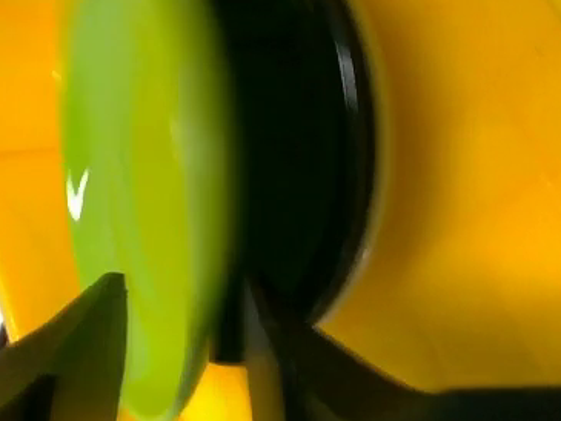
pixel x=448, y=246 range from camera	171 millimetres.
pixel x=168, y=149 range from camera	132 millimetres.
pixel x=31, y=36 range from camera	269 millimetres.
